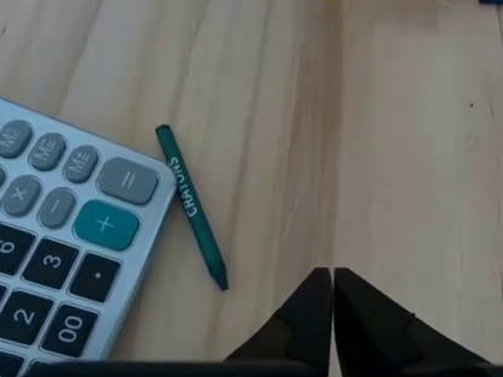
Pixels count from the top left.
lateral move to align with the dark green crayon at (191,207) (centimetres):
6.2 left
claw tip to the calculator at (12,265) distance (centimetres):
12.7
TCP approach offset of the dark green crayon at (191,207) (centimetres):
7.7
